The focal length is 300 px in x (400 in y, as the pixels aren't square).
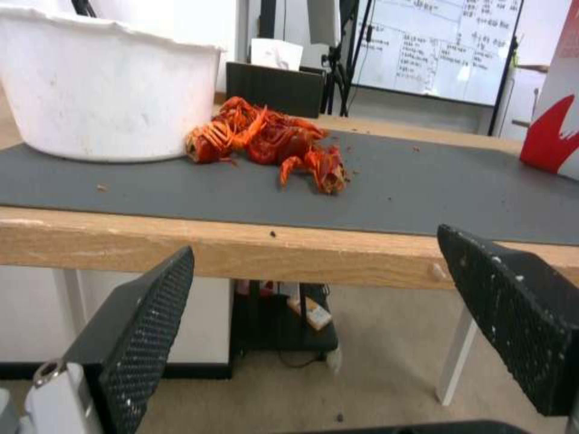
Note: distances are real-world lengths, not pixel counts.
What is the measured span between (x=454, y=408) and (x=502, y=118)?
266.0 cm

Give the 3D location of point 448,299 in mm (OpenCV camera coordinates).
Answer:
(905, 342, 1663)

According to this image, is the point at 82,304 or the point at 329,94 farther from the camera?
the point at 329,94

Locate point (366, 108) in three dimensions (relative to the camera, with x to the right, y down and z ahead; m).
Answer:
(0.781, -0.840, 2.973)

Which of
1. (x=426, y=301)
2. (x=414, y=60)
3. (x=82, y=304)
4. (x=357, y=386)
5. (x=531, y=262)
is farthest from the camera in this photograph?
(x=414, y=60)

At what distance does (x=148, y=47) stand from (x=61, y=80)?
71mm

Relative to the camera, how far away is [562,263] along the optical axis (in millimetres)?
212

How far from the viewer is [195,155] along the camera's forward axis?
299 millimetres

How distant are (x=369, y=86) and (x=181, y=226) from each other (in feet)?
8.87

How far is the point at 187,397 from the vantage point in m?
1.01

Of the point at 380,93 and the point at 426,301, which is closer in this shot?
the point at 426,301

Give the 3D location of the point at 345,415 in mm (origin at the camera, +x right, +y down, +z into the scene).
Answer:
(196, 517, 1026)

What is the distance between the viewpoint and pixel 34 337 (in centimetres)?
95.1

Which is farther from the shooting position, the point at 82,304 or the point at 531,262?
the point at 82,304

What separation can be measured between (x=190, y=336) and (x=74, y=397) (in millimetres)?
1066

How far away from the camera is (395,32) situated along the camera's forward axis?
249.9 centimetres

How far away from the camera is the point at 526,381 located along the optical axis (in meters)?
0.08

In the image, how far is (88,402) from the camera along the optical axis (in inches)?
2.54

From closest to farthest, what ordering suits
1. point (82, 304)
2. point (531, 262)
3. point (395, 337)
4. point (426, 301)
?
point (531, 262), point (82, 304), point (395, 337), point (426, 301)

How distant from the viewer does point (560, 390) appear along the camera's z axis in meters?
0.07

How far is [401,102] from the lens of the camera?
300.2 cm

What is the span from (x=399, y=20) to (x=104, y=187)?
2786 mm

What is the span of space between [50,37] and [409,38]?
9.265 ft
